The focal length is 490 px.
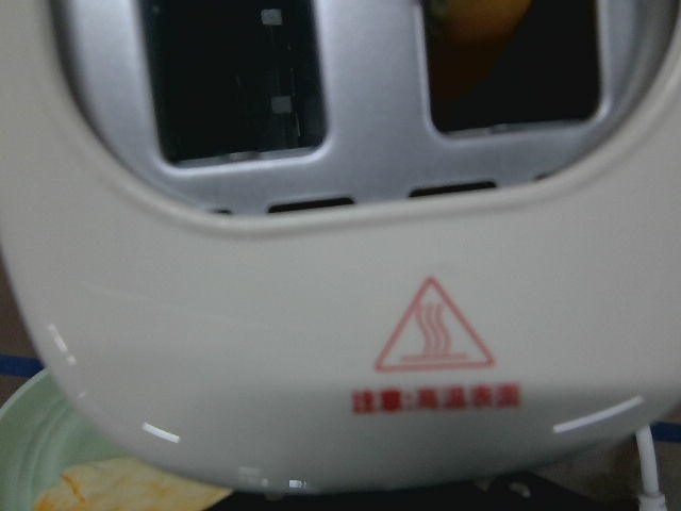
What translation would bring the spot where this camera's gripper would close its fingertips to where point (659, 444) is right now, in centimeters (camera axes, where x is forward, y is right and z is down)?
(8.0, 14.3, 3.5)

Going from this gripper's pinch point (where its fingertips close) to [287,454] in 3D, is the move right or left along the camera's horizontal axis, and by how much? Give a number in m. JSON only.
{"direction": "left", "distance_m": 0.020}

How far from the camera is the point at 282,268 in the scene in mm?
73

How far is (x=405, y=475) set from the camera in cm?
7.9

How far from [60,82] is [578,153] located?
7.6cm

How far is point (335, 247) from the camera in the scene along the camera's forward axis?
0.237ft

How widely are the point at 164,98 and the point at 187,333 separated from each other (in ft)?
0.123

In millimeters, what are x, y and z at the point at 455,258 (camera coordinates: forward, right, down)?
(72, 16, 0)

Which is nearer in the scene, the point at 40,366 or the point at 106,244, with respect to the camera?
the point at 106,244

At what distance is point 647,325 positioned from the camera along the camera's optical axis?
0.074 metres

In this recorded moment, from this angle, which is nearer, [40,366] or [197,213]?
[197,213]

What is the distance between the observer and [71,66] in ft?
0.239

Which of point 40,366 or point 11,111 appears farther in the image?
point 40,366

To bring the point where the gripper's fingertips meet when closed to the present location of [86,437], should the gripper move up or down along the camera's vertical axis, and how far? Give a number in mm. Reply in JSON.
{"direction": "down", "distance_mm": 28}

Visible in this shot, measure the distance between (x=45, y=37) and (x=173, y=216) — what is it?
0.031 m

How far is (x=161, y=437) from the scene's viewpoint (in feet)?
0.255

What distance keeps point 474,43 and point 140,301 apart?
2.58 inches

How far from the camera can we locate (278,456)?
7.7cm

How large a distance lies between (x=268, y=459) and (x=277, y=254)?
32 millimetres

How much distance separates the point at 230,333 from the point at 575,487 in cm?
23.8

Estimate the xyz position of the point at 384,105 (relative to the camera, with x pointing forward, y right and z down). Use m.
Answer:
(0.073, 0.006, -0.022)

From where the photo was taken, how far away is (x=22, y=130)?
0.071m

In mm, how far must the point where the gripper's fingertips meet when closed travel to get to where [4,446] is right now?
180

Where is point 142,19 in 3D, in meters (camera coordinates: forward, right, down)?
(0.075, -0.030, -0.036)

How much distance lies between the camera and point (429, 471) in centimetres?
7.8
